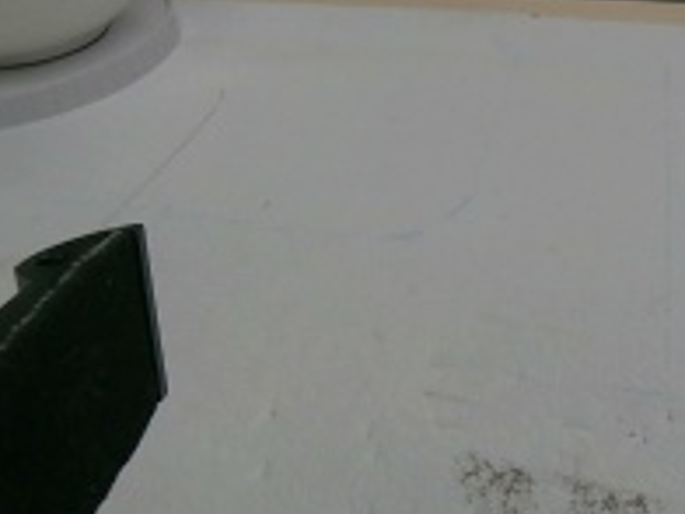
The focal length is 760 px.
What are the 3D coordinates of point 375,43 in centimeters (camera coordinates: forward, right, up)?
(39.0, 1.8, 11.1)

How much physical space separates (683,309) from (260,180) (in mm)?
165

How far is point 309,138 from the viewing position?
1.068 ft

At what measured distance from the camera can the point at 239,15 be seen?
43.6 cm

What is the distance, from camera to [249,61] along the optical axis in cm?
39.0

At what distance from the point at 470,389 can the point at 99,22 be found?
0.272 metres

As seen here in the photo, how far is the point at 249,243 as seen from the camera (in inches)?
10.87

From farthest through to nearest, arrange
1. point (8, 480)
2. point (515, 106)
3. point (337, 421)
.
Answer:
point (515, 106)
point (337, 421)
point (8, 480)

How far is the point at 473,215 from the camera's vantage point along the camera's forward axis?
27.2cm

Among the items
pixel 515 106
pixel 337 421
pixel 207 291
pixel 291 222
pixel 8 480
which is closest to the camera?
pixel 8 480

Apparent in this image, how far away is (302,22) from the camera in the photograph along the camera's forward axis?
1.380 ft

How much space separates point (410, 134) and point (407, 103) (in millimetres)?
26

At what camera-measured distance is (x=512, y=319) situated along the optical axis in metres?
0.231

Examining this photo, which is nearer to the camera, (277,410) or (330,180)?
(277,410)

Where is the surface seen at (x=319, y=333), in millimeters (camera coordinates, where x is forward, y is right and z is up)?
(237, -6, -23)

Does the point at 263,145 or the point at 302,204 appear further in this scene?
the point at 263,145

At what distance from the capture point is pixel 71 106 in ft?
1.215

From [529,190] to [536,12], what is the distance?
169 millimetres

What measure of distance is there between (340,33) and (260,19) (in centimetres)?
5.4

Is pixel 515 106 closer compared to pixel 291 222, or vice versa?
pixel 291 222

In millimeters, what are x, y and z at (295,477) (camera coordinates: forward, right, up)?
(200, -11, -56)

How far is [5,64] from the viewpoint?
382mm

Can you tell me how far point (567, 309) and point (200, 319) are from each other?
0.115 metres
